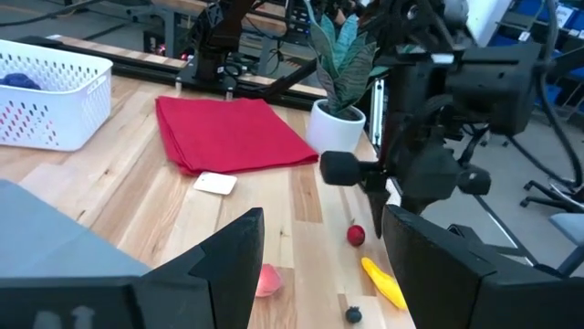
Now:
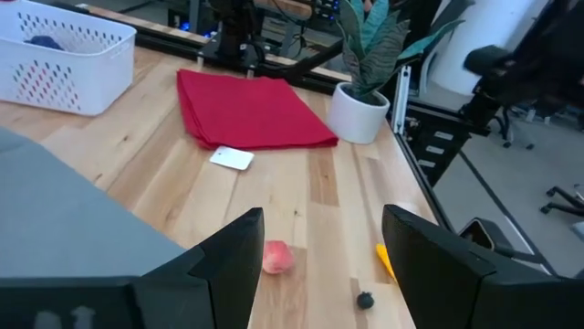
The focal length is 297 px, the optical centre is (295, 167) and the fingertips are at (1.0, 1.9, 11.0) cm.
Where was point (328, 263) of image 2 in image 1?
[315, 281]
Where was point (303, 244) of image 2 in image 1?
[290, 264]
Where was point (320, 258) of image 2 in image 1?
[308, 276]
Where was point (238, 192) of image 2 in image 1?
[223, 217]
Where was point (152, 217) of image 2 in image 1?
[138, 251]
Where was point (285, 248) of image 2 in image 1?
[273, 270]
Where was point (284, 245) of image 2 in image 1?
[271, 267]
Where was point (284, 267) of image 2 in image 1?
[272, 289]
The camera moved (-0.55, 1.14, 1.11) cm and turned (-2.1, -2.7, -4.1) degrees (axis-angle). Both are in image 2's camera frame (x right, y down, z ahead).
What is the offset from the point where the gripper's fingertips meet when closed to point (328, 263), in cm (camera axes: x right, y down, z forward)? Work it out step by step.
Match in image 1: (315, 281)
Lens distortion: small
Without the rotation = (315, 281) rotated by (2.1, 2.7, 4.1) degrees = (321, 271)
Disparity in y = 271 - 263 = 8 px, too small to triangulate
Estimated depth ~ 29.9 cm
Right of the camera = (x - centre x) * depth / focal length = (328 - 295) * 29.9 / 297 = 3.3 cm
Down from the camera = (y - centre y) * depth / focal length = (263 - 167) * 29.9 / 297 = 9.7 cm
Offset = (right, down, depth) - fingertips = (3.3, 9.7, 29.9) - (1.0, 1.9, 11.0) = (2.3, 7.8, 18.9) cm
Between the fingers? no
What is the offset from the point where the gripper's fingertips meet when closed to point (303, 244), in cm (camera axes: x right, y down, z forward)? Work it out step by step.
Match in image 1: (290, 264)
Lens distortion: small
Without the rotation = (290, 264) rotated by (2.1, 2.7, 4.1) degrees = (298, 252)
Disparity in y = 252 - 244 = 8 px, too small to triangulate
Estimated depth ~ 31.0 cm
Right of the camera = (x - centre x) * depth / focal length = (303 - 295) * 31.0 / 297 = 0.8 cm
Down from the camera = (y - centre y) * depth / focal length = (244 - 167) * 31.0 / 297 = 8.0 cm
Offset = (right, down, depth) - fingertips = (0.8, 8.0, 31.0) - (1.0, 1.9, 11.0) = (-0.2, 6.1, 20.0) cm
Between the fingers? no
